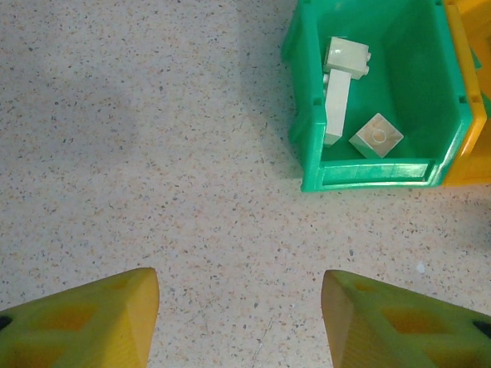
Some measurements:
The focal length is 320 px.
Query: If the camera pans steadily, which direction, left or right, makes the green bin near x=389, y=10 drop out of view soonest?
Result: left
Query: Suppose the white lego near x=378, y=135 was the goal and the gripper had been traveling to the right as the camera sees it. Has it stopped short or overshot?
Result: stopped short
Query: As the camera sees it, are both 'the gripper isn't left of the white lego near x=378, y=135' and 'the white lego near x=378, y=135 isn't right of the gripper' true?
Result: no
